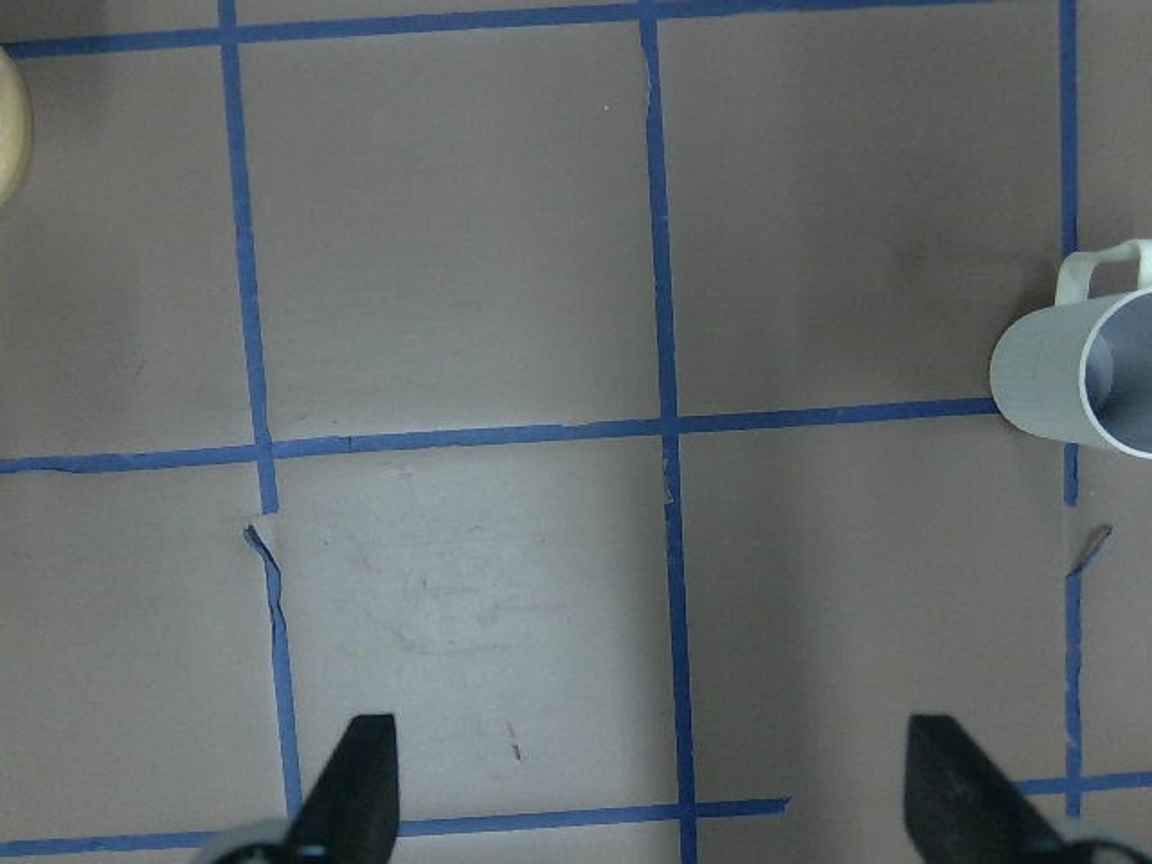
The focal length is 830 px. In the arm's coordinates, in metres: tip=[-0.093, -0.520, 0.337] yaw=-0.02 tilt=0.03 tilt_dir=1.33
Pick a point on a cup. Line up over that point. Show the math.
Cup: at (1080, 371)
Going straight down, the gripper lands at: (598, 490)
Gap right in the image ~ 0.230 m
Gap up in the image ~ 0.068 m
Image right, in the arm's axes = (cos(yaw), sin(yaw)) = (cos(-0.02), sin(-0.02)) = (1.000, -0.020)
Image up, in the arm's axes = (-sin(yaw), cos(yaw)) = (0.020, 1.000)
Move = gap right * image right + gap up * image up = 0.230 * (1.000, -0.020) + 0.068 * (0.020, 1.000) = (0.231, 0.063) m
New position = tip + move = (-0.093, -0.520) + (0.231, 0.063) = (0.138, -0.457) m
Length of the move = sqrt(0.231**2 + 0.063**2) = 0.239 m
Already lined up (within 0.02 m)? 0.239 >= 0.02, so no
